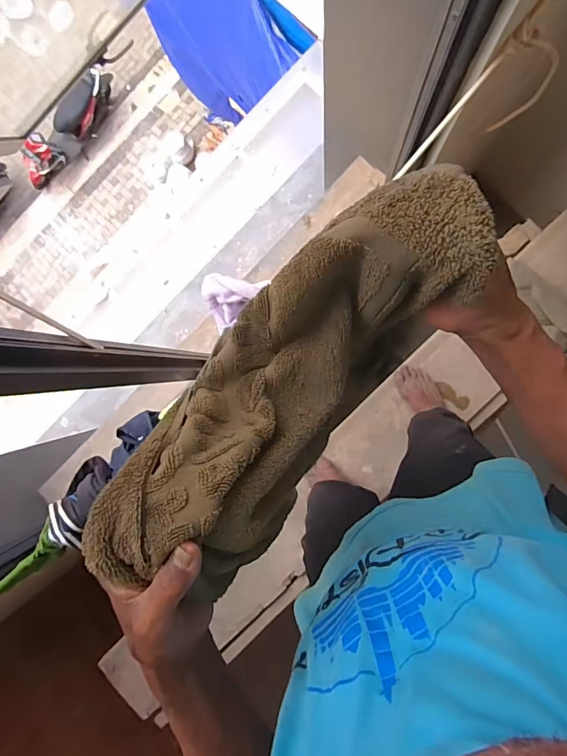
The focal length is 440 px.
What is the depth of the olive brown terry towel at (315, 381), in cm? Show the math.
Opposite edges: (465, 171), (126, 588)
True size ≈ 41.5 cm
Size in pixels = sqrt((465 - 126)^2 + (588 - 171)^2) = 537 px
Distance from the camera = focal length * true size / size in pixels = 440 * 41.5 / 537 = 34.0 cm
